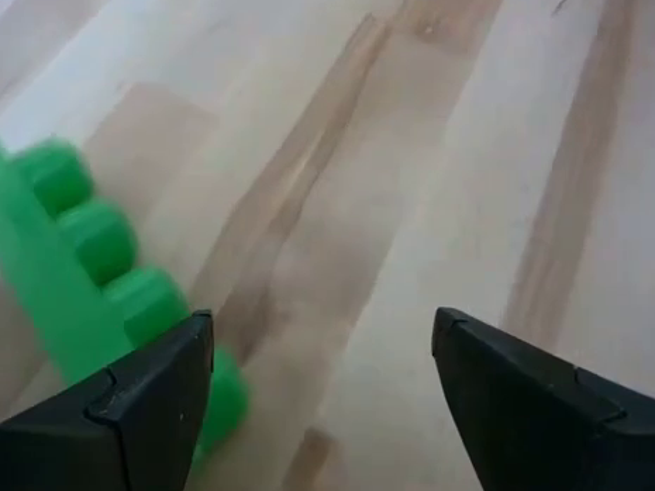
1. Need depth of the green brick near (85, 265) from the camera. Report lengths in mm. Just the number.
143
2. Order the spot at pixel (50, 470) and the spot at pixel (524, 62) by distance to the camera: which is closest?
spot at pixel (50, 470)
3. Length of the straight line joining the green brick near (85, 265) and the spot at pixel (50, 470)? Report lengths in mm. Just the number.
115
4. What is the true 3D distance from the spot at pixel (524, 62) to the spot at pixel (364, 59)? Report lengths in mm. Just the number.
80
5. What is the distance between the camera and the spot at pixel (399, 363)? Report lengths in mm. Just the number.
167
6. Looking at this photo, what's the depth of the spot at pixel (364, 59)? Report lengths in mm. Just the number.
233
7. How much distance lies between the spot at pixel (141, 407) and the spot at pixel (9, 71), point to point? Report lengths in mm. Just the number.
233
